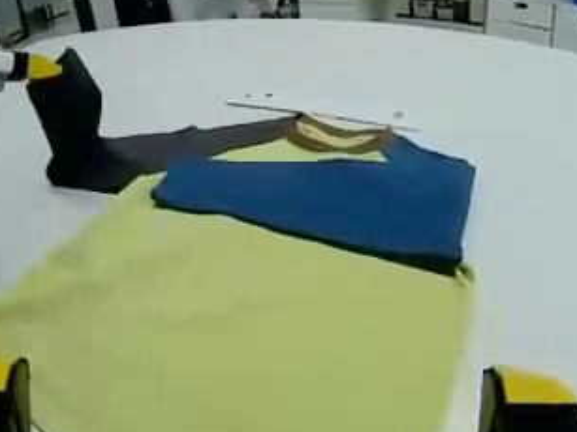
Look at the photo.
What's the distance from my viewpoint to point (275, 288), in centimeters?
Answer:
29.4 centimeters
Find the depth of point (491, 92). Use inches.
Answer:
22.1 inches
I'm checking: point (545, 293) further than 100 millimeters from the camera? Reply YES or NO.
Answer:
YES
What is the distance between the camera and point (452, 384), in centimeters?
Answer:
21.9 centimeters
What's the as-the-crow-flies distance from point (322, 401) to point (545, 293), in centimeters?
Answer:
19.2 centimeters
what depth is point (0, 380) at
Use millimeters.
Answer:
76 millimeters
